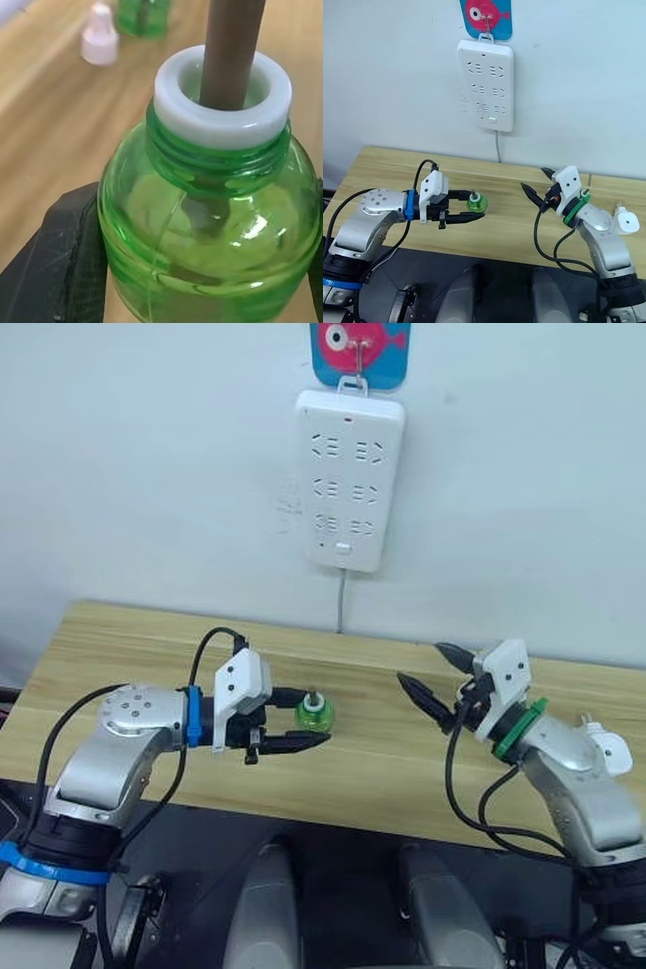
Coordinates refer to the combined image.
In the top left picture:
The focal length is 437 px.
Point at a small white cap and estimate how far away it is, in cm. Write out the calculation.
Position in the image: (100, 41)
Edge pixels: (100, 1), (100, 65)
Size in pixels = 65 - 1 = 64 px
True size ≈ 4.6 cm
Depth = focal length · true size / size in pixels = 437 · 4.6 / 64 = 31.4 cm
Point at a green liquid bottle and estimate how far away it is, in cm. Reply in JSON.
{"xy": [209, 235], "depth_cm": 7.2}
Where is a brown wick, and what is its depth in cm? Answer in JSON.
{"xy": [240, 4], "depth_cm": 5.9}
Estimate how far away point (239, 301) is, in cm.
7.6
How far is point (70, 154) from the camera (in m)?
0.274
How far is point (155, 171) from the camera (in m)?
0.073
